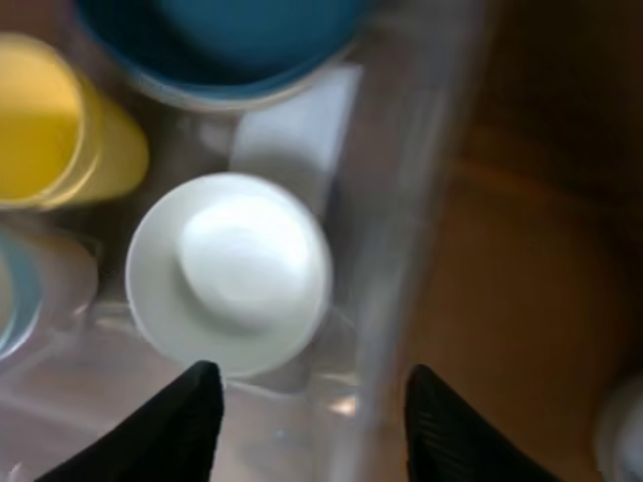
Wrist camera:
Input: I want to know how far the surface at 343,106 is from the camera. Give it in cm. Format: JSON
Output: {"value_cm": 31.1}
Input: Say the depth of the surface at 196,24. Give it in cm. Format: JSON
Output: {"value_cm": 28.3}
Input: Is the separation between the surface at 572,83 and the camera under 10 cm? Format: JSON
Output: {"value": false}
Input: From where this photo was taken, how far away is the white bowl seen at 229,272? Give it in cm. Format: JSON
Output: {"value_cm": 28.5}
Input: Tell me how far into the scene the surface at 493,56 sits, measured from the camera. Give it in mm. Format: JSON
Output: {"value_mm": 315}
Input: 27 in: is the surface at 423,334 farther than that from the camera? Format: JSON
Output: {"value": false}
